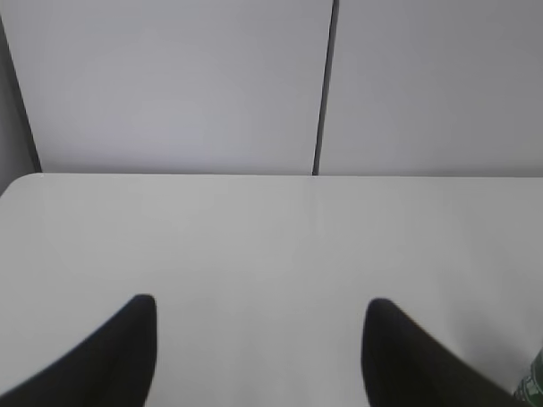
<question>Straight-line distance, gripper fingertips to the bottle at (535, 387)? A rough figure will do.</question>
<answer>25 cm.</answer>
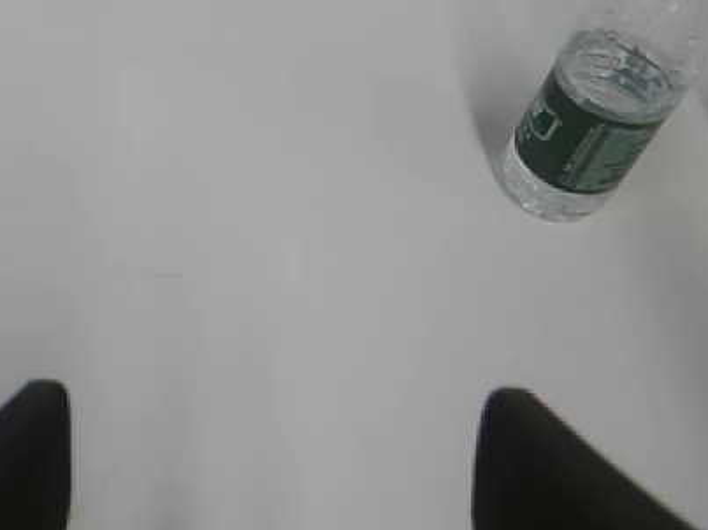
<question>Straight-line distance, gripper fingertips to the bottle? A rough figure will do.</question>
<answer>30 cm.</answer>
